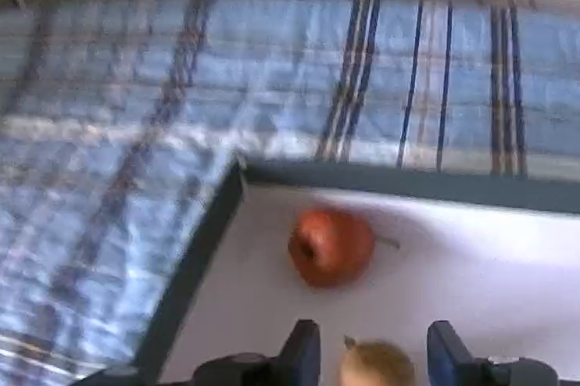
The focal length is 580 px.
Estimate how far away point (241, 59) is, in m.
0.34
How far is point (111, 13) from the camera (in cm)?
36.6
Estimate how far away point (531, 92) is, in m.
0.31
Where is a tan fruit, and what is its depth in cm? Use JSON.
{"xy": [377, 375], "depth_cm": 17.9}
